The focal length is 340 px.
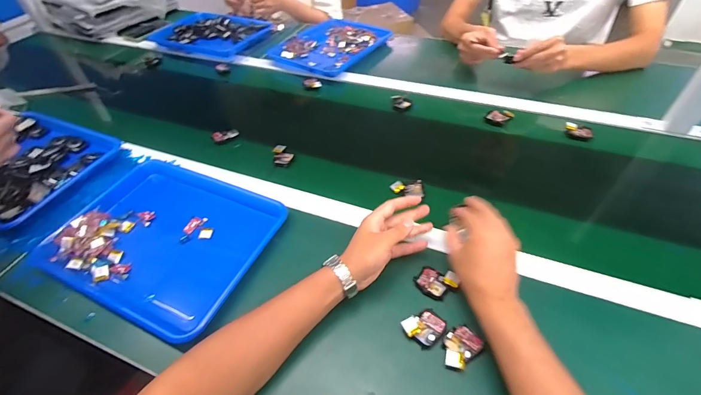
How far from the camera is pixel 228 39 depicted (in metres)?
1.029

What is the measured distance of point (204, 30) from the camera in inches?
39.98

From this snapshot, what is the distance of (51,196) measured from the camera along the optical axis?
59.1cm

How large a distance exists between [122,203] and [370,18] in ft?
6.821

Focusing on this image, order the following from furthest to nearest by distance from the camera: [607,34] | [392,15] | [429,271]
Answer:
[392,15]
[607,34]
[429,271]

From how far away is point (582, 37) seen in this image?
912 millimetres

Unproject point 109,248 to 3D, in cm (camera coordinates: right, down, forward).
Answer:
(-37.7, 7.9, 52.8)

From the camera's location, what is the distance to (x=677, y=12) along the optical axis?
1.943m

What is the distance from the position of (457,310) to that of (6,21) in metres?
2.047

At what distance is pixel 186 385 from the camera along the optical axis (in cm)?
33.8

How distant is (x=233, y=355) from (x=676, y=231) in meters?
0.937

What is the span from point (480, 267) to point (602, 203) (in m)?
0.685

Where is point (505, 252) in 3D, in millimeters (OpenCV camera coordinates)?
(186, 66, 405)

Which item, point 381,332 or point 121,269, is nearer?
point 381,332

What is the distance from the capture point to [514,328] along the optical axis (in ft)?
1.178

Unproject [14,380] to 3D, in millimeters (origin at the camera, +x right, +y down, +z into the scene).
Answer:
(-565, 308, 568)

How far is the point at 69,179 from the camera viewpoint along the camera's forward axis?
0.616m

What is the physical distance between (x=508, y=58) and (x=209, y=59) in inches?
32.95

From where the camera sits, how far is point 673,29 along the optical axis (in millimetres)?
2006

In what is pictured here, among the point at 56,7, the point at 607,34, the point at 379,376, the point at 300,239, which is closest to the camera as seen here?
the point at 379,376

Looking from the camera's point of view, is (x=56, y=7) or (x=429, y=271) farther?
(x=56, y=7)

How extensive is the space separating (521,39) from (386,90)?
1.486 feet

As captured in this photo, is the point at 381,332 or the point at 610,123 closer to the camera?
the point at 381,332
